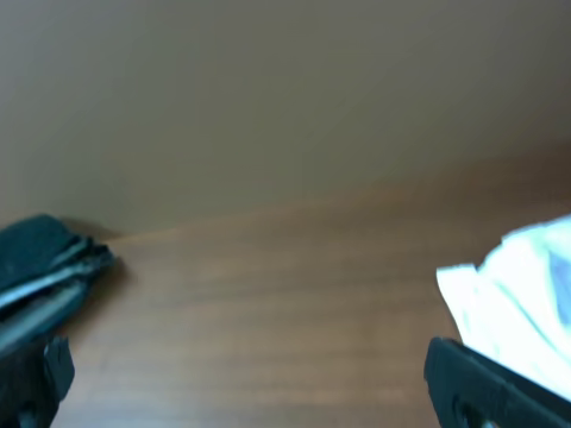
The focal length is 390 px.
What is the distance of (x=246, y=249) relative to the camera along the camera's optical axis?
603mm

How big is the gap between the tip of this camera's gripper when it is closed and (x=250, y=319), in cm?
39.0

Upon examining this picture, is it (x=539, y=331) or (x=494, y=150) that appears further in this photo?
(x=494, y=150)

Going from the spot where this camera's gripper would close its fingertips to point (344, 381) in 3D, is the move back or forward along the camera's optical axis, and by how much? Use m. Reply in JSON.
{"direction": "forward", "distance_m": 0.275}

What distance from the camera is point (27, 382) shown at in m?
0.073

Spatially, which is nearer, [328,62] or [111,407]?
[111,407]

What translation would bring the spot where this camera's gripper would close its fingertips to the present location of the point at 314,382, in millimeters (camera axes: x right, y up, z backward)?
(37, -128, -282)

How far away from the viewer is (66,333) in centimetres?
55.2

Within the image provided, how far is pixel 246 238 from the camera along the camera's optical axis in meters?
0.630

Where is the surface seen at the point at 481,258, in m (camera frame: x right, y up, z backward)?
(0.217, -0.050, -0.451)

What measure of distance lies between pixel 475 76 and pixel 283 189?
1.077ft

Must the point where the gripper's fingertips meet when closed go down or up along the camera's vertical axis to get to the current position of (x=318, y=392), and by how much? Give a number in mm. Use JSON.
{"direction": "down", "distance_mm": 133}

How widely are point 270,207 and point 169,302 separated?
246 mm

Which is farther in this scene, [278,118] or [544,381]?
[278,118]

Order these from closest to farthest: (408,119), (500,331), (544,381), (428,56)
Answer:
(544,381), (500,331), (428,56), (408,119)

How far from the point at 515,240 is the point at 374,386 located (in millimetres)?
210

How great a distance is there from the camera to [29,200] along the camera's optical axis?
2.457ft

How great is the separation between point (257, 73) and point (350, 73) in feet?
0.445

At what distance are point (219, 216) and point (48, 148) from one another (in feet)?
1.129

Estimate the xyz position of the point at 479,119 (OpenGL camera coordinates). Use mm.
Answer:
(282, 138, -589)

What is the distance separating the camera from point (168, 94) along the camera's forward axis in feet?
1.982

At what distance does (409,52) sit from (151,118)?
1.337 feet

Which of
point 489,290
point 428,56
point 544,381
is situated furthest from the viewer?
point 428,56

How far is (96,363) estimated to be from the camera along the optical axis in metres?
0.481

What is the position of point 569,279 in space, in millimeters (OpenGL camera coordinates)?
(260, -61, -380)

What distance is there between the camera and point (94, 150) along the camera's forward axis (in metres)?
0.670

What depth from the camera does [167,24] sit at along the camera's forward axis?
54.6cm
